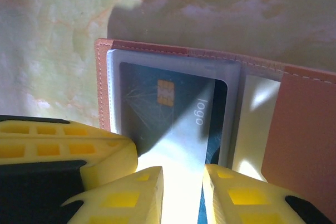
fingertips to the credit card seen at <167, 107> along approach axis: 0.014 m.
